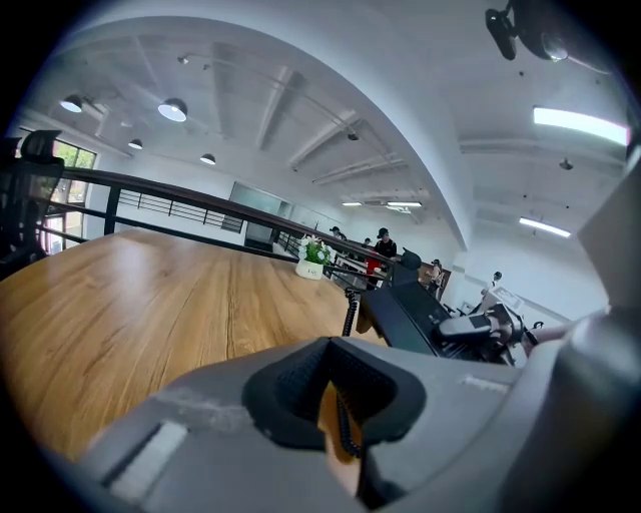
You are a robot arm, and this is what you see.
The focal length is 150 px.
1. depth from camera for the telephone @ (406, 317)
19.3 cm
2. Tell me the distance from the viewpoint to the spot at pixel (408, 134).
116.1 cm
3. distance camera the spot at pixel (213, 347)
18.1 cm
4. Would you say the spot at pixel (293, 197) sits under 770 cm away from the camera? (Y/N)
Y
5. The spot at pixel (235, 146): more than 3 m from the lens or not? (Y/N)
Y
